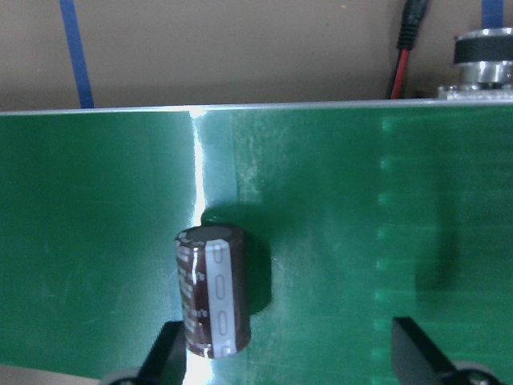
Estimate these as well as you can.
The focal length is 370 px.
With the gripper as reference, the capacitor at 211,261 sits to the left.
